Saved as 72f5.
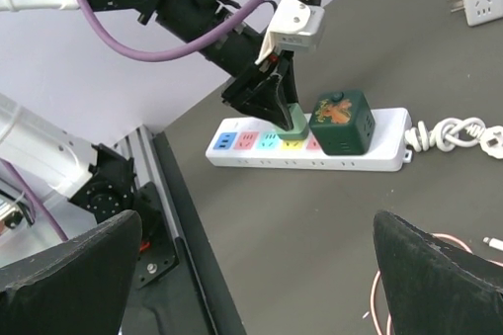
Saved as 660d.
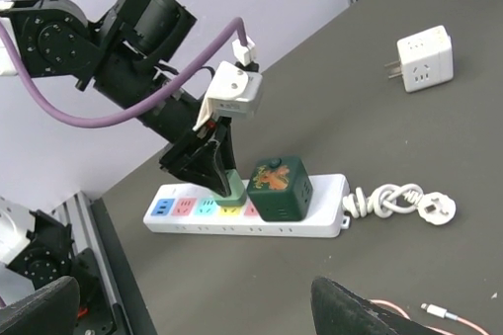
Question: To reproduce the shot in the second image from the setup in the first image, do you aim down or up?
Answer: up

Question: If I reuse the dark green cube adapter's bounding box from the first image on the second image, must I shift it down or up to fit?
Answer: down

